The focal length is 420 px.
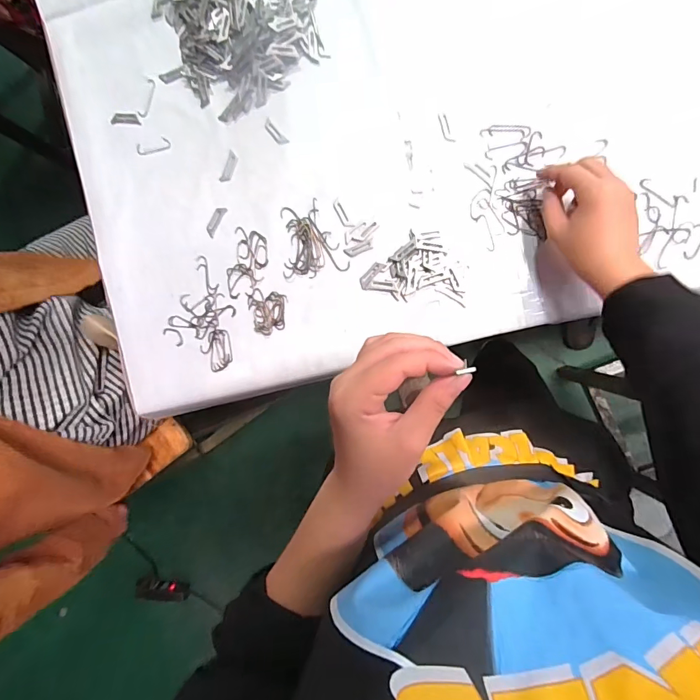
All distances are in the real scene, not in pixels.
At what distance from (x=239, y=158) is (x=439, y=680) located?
0.484 meters

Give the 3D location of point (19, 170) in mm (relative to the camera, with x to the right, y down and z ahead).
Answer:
(-1158, -632, 1443)

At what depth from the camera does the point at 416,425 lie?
239mm

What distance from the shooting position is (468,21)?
432 millimetres

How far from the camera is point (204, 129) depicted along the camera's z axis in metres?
0.468

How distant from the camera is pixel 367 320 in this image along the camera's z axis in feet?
1.487

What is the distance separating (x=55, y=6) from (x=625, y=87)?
62.9cm

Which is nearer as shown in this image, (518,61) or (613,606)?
(613,606)

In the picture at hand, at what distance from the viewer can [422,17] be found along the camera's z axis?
1.433 ft

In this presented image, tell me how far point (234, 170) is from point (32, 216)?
1211mm

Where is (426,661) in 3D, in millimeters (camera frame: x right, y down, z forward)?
(30, 121, 168)

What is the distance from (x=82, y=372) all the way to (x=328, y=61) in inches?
17.96

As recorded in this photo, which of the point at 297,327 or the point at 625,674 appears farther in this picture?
the point at 297,327

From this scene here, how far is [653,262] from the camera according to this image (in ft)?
1.360

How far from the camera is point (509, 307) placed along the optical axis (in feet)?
1.430

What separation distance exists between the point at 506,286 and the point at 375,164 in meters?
0.189

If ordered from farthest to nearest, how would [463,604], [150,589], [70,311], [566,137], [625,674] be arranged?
[150,589] > [70,311] > [566,137] > [463,604] > [625,674]

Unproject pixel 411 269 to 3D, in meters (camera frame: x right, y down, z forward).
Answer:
(0.064, -0.085, 0.440)

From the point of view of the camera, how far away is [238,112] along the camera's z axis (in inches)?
18.26

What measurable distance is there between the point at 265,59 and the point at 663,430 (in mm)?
507

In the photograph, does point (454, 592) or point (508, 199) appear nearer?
point (454, 592)

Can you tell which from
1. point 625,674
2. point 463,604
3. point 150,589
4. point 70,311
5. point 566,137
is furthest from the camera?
point 150,589

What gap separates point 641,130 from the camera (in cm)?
41.4
